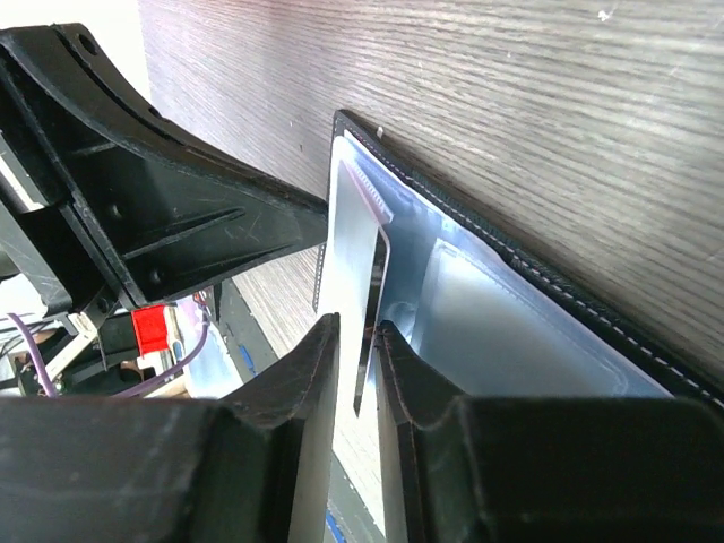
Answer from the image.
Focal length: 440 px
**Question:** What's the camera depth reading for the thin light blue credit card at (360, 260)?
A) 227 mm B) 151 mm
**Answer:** B)

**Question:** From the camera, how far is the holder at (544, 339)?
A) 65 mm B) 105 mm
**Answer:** B)

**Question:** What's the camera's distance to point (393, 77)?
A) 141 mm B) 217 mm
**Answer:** A)

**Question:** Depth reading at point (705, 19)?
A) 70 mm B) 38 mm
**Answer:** A)

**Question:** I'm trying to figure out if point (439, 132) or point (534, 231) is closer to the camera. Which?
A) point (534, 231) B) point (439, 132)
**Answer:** A)

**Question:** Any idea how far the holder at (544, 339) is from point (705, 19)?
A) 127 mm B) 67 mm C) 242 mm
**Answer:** B)

